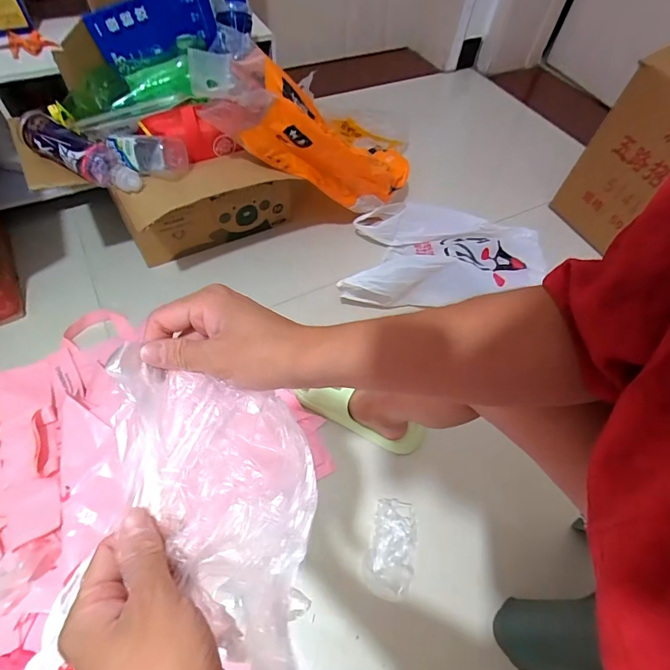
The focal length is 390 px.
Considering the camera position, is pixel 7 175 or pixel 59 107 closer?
pixel 59 107

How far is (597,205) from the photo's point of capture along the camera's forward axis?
104.6 cm

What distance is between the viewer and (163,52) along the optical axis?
0.858m

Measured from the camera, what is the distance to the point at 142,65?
813 mm

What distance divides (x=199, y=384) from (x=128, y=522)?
8.8 cm

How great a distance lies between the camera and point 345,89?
160.6 centimetres

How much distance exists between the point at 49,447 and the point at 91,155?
526mm

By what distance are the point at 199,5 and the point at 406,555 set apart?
1158mm

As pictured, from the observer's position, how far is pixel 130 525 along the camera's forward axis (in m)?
0.224

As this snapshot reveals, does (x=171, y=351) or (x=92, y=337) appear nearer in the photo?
(x=171, y=351)

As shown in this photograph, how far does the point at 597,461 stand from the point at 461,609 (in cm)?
49.7

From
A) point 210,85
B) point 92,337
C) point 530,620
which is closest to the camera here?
point 530,620

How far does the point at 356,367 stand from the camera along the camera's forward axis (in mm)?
254

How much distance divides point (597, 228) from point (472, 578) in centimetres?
94.2

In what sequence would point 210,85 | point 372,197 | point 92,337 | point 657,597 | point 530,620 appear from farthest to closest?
point 372,197
point 92,337
point 210,85
point 530,620
point 657,597

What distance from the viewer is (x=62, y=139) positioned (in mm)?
741

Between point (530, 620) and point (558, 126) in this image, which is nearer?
point (530, 620)

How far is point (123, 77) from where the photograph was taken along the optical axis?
0.847 m

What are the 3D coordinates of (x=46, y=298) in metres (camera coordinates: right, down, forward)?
(-0.690, -0.087, 0.940)

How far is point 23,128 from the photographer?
733 mm

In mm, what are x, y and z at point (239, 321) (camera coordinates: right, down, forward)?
(-59, -9, 245)

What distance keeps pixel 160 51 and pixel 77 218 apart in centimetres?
51.0

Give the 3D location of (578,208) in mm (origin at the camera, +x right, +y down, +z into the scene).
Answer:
(683, -354, 1104)
